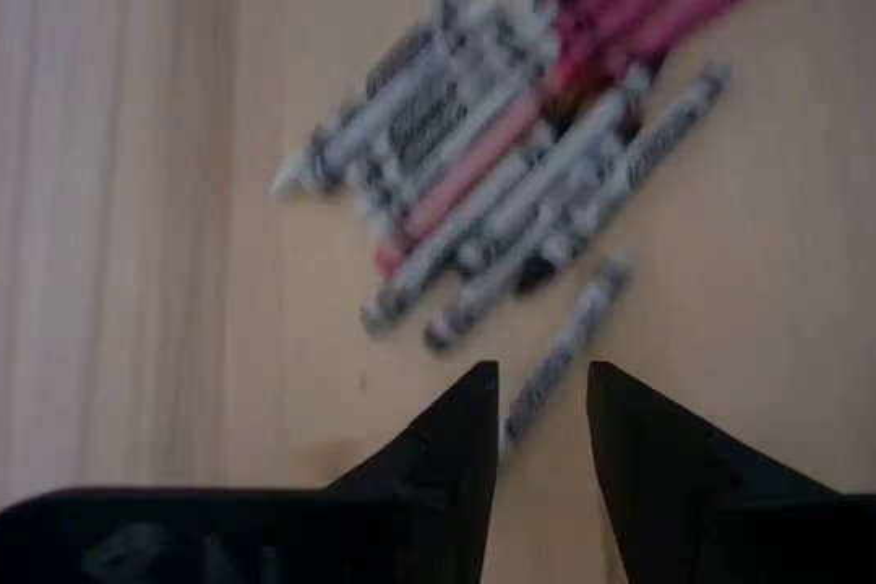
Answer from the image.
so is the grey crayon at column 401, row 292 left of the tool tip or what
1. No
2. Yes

2

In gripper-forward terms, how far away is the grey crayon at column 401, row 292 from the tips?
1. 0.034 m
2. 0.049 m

2

